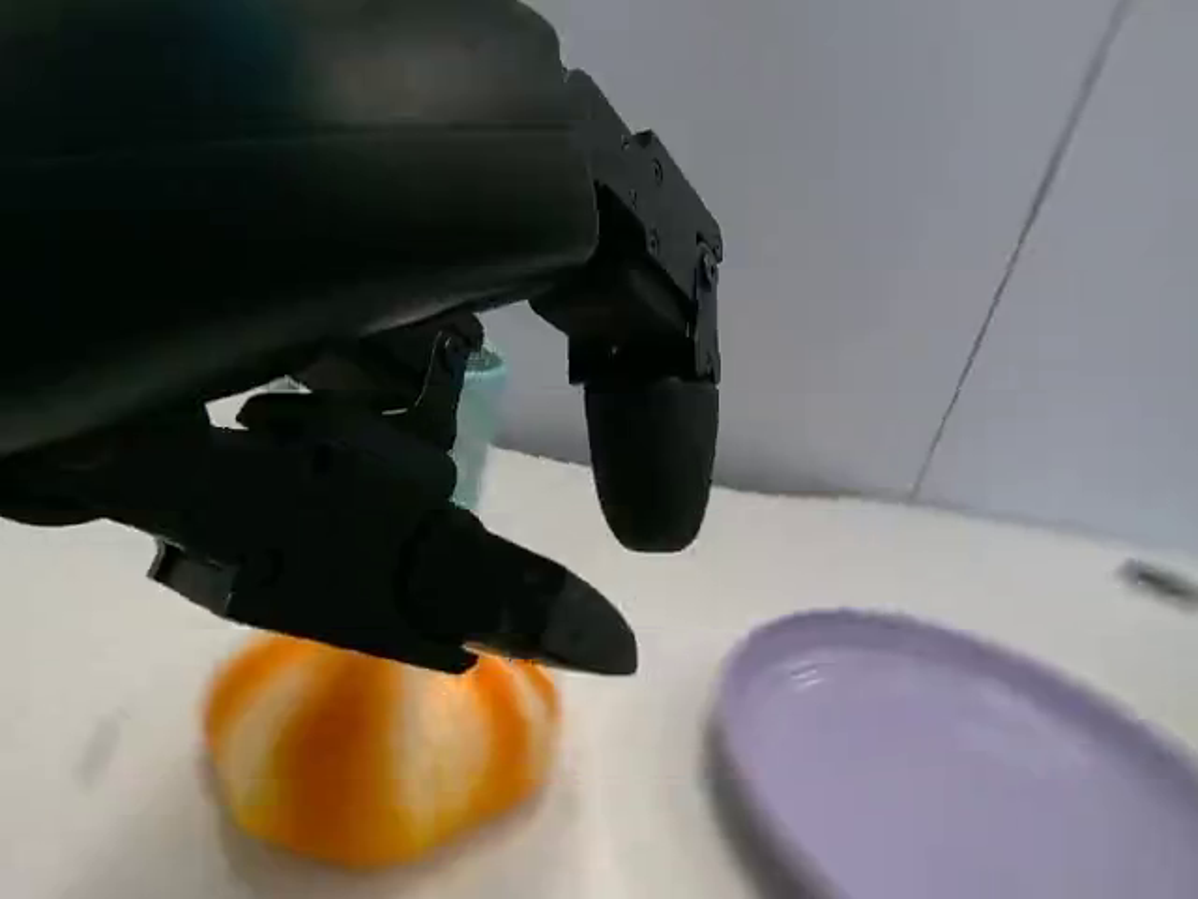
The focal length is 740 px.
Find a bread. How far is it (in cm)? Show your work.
Location: (377, 759)
Edges: (203, 743), (549, 774)
Apparent span = sqrt((549 - 203)^2 + (774 - 743)^2) = 347 px
Real span: about 10.9 cm
Depth = focal length * real span / apparent span = 740 * 10.9 / 347 = 23.2 cm
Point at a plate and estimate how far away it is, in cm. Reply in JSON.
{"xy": [955, 768], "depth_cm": 29.6}
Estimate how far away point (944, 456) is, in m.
0.602
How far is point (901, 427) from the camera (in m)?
0.590
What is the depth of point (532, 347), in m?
0.566
